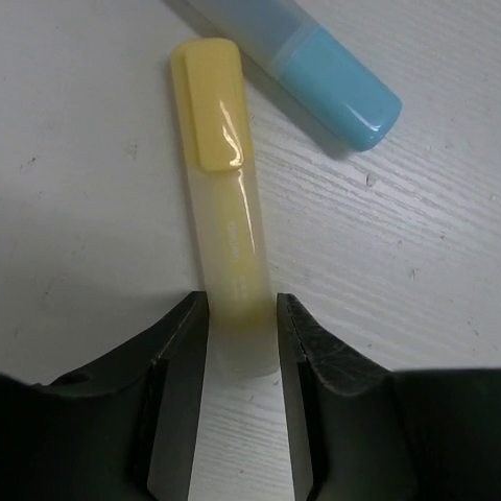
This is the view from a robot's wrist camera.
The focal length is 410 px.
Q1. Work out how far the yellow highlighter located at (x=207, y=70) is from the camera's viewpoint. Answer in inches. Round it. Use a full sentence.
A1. The range from the camera to the yellow highlighter located at (x=207, y=70) is 5 inches.

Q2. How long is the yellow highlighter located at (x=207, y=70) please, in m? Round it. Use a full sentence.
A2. The real-world length of the yellow highlighter located at (x=207, y=70) comes to approximately 0.12 metres.

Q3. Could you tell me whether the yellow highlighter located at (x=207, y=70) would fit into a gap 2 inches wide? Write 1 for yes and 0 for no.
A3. 1

